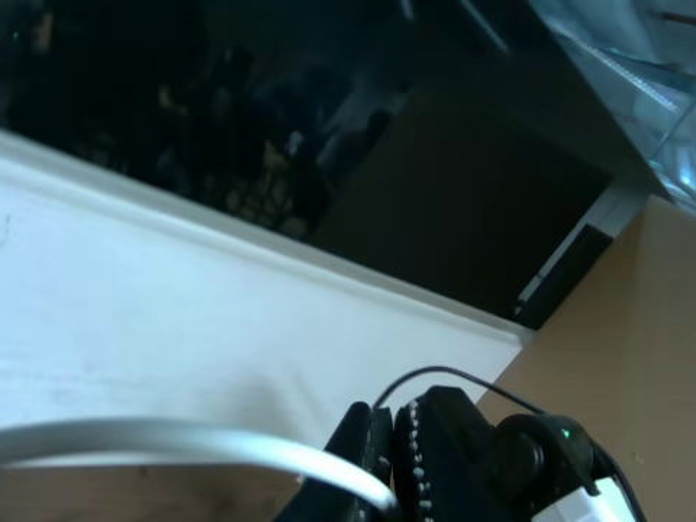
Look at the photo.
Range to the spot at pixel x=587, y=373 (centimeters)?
About 88.5 cm.

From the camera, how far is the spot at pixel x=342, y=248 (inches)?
About 27.9 in.

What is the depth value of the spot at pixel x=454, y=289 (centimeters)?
About 87.6 cm.

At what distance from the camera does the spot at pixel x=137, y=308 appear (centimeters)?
About 55.8 cm.

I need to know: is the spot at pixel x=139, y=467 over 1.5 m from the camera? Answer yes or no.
No.

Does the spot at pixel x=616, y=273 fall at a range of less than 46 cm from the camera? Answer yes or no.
No.

